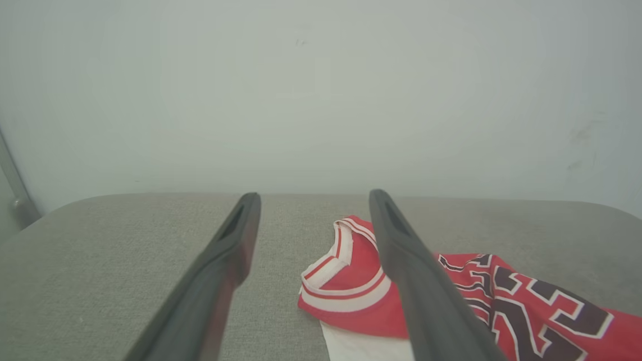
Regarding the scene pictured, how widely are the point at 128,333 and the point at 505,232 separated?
0.49 metres

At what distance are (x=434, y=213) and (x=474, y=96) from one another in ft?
1.10

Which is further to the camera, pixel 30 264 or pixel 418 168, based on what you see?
pixel 418 168

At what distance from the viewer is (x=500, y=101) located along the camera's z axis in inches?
24.63

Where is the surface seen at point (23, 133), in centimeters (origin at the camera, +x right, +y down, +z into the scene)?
(-66.0, -10.3, 59.1)

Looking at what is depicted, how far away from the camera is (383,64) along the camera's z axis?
1.893ft

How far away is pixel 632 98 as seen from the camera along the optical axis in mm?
643

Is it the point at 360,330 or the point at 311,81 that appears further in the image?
the point at 311,81

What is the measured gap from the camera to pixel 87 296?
27.7cm

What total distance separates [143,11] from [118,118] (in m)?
0.23

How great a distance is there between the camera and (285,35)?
543mm

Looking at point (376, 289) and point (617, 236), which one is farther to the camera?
point (617, 236)

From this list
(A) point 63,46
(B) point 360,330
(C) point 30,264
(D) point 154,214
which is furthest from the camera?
(A) point 63,46

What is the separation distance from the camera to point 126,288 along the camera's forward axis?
287 mm

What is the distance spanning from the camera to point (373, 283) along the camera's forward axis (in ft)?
0.88

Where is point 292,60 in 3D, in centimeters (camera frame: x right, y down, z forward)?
(-5.8, -24.7, 56.3)

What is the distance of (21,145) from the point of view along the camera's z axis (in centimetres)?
60.2

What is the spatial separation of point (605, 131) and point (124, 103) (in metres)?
1.17

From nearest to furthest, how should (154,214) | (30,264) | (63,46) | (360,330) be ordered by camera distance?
1. (360,330)
2. (30,264)
3. (154,214)
4. (63,46)

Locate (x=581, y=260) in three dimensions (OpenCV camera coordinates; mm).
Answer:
(361, 111, 359)

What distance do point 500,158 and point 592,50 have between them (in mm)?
313

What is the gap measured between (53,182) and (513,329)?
91.0cm

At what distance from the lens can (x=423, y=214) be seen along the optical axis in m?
0.45
